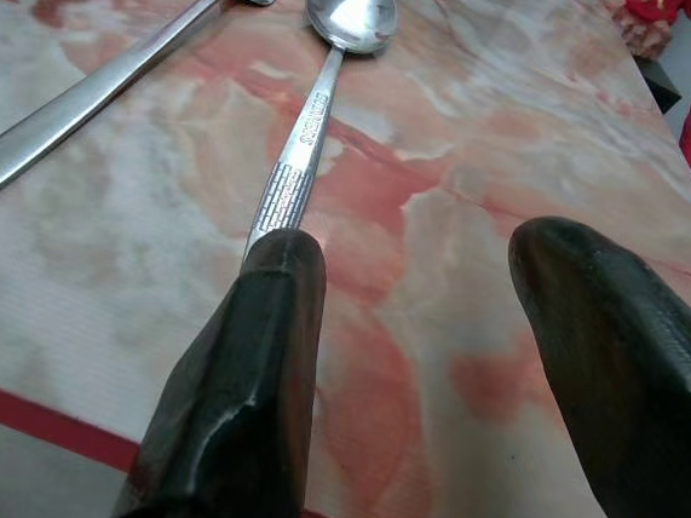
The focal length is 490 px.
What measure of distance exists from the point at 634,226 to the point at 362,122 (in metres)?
0.130

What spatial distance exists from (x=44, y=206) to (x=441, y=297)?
10.2cm

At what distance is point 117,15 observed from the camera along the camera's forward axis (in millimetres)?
169

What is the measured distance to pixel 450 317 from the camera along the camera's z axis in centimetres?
13.3

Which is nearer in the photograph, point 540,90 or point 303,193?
point 303,193

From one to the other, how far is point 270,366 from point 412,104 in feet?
0.549

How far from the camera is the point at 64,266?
105 mm

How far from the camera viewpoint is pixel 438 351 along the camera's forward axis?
0.124 m

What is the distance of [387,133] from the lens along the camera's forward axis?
0.181 meters

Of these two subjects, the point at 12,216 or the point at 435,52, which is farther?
the point at 435,52

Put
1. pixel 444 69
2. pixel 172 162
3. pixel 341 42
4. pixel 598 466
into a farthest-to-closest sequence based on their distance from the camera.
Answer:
pixel 444 69 > pixel 341 42 > pixel 172 162 > pixel 598 466

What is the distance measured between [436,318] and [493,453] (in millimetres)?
36

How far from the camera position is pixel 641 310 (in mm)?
63

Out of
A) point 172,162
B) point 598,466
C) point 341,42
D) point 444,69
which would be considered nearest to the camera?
point 598,466

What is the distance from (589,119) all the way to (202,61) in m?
0.219

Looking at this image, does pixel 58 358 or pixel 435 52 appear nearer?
pixel 58 358

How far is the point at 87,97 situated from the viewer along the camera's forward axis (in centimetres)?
13.7

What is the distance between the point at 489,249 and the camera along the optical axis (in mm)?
159

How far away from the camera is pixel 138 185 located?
4.93 inches

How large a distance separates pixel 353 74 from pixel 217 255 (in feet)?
0.383

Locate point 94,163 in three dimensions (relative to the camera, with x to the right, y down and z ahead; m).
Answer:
(-0.064, -0.024, 0.125)

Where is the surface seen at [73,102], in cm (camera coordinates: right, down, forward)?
(-7.5, -4.3, 13.4)

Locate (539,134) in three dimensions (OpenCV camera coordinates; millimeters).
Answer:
(94, -60, 232)
